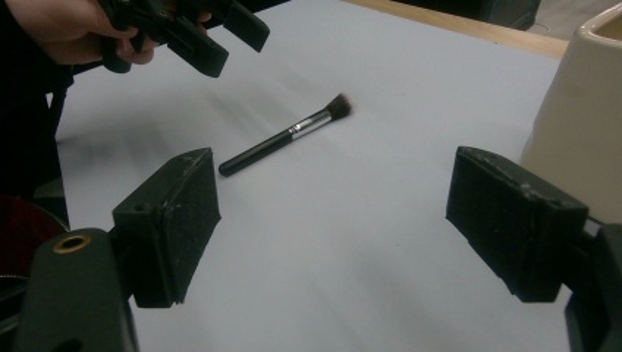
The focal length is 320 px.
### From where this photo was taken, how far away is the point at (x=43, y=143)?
36.6 centimetres

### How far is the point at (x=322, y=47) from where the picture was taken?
45.4 centimetres

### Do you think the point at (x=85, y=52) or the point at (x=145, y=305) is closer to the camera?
The point at (x=145, y=305)

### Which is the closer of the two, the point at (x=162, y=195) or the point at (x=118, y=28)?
The point at (x=162, y=195)

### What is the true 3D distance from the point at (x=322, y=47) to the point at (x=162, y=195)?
42.8 centimetres

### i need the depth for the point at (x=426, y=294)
18.4 centimetres

